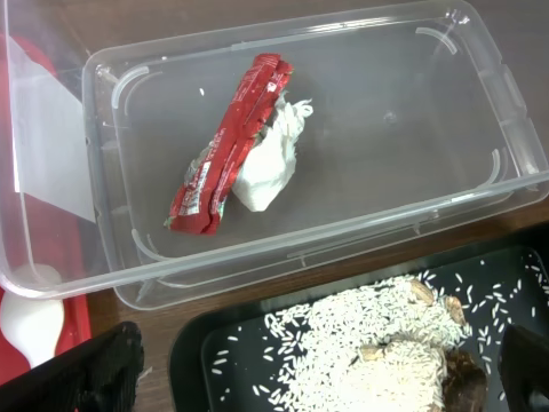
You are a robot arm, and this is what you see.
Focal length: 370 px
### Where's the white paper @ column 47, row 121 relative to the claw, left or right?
left

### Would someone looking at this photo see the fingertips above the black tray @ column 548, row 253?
no

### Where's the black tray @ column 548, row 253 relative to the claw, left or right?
right

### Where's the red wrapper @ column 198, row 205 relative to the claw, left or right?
left

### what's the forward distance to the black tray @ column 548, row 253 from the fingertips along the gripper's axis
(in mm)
roughly 154 mm

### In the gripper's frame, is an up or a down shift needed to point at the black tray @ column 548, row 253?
down

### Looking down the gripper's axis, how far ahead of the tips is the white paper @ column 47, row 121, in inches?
roughly 4.5 in

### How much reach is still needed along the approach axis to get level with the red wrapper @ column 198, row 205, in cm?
roughly 11.5 cm

